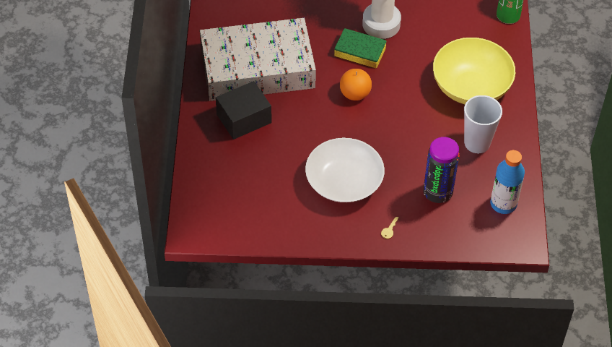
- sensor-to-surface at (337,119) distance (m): 2.99
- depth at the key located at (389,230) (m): 2.83
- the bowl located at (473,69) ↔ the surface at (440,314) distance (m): 0.68
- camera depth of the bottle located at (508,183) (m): 2.78
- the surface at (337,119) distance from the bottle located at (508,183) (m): 0.41
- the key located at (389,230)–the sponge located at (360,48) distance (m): 0.45
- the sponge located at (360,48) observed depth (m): 3.07
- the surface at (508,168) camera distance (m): 2.76
